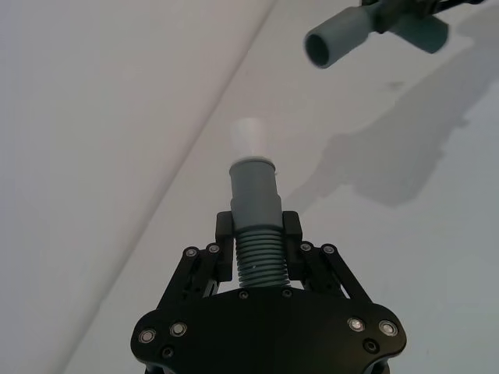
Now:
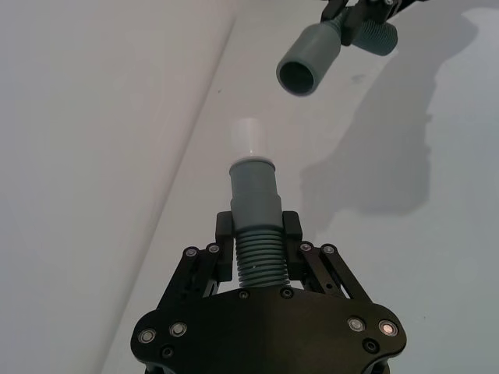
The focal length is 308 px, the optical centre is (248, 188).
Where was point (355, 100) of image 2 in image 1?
[393, 108]
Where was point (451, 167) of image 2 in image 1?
[488, 198]
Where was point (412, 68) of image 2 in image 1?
[461, 84]
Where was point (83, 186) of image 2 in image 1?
[98, 149]
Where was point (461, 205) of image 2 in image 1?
[494, 241]
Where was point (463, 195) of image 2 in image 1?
[498, 231]
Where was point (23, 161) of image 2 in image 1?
[43, 114]
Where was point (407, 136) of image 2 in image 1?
[445, 156]
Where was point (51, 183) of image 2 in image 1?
[68, 141]
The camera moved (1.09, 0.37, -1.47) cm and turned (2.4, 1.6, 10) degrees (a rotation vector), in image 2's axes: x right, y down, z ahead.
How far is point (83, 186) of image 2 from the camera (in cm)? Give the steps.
Match in image 1: (98, 149)
Lens distortion: small
Corrected for the turn = (98, 149) rotated by (-2.4, -1.6, -10) degrees = (84, 189)
Disparity in y = 189 − 186 = 3 px, too small to triangulate
Estimated depth ≈ 38.2 cm
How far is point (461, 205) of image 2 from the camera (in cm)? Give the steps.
Match in image 1: (494, 241)
Lens distortion: small
Corrected for the turn = (494, 241) rotated by (-2.4, -1.6, -10) degrees = (488, 211)
Disparity in x = 488 − 461 = 27 px
Pixels from centre = 488 − 248 = 240 px
Depth = (focal length × move right − pixels from centre × move ahead) / disparity = (308 × 1.09 − 240 × (-1.47)) / 27 = (335.72 − (-352.8)) / 27 = 688.52 / 27 = 25.5 cm
